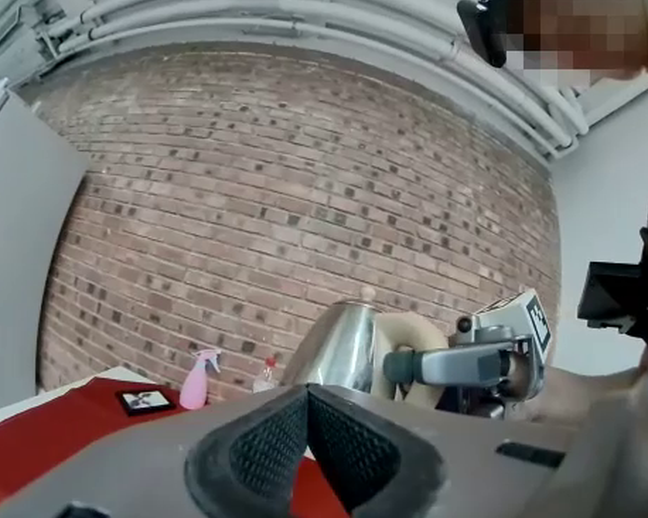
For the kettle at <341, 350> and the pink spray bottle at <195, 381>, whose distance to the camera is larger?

the pink spray bottle

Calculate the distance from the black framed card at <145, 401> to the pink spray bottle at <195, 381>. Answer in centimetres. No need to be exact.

16 cm

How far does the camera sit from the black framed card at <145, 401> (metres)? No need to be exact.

0.39 m

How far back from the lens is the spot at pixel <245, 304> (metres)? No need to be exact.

0.65 m

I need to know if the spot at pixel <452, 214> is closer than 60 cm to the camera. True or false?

false

